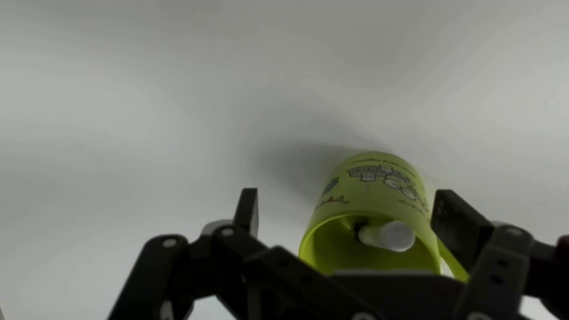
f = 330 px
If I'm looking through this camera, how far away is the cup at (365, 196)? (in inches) 8.0 in
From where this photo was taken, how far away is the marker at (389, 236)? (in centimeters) 17.1 cm
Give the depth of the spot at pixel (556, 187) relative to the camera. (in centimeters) 24.3 cm
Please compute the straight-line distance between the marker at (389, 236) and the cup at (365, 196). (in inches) 1.5 in
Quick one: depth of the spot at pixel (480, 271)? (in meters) 0.088 m
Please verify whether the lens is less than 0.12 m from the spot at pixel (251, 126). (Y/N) N
